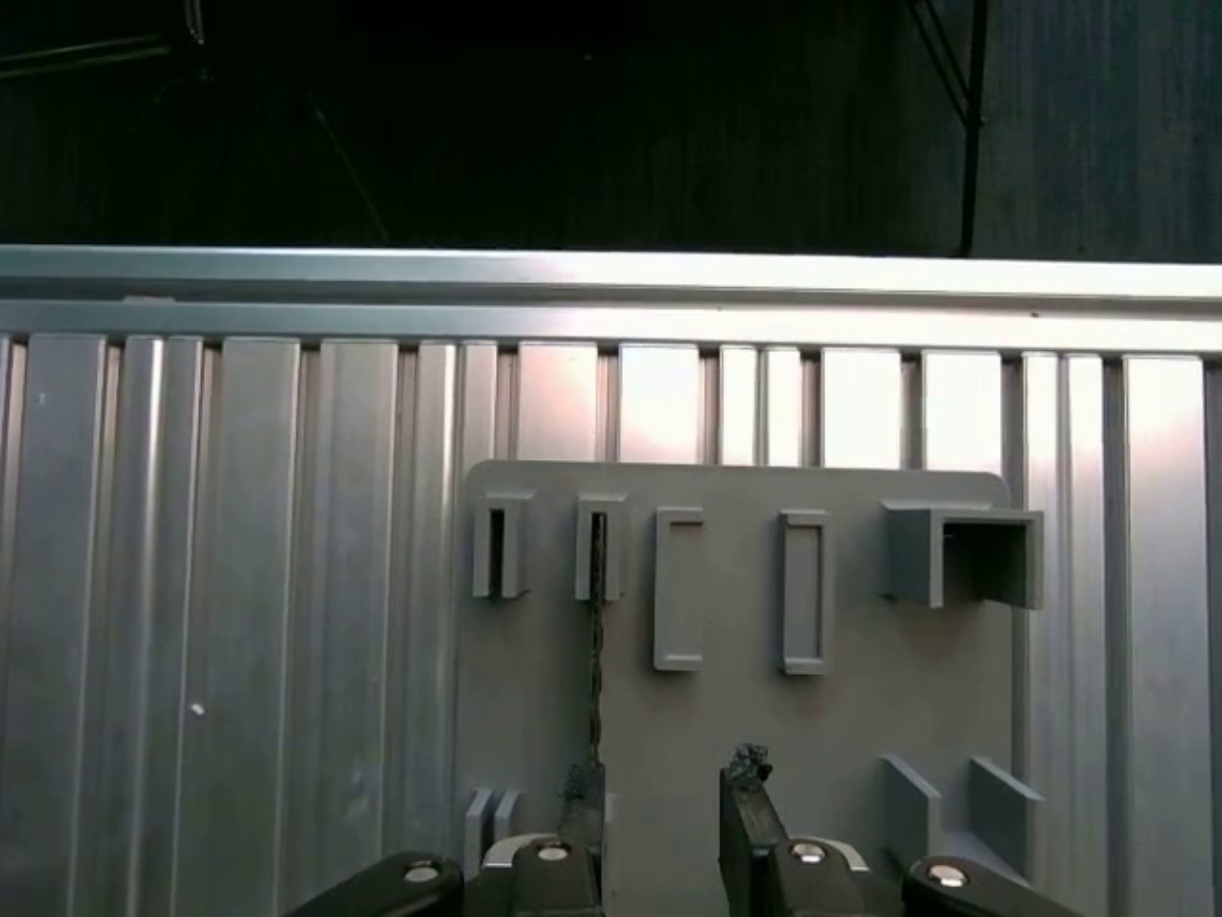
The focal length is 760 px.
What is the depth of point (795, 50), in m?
1.143
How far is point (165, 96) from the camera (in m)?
1.172
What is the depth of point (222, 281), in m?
0.303
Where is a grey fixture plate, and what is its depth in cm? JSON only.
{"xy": [757, 631], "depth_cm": 28.5}
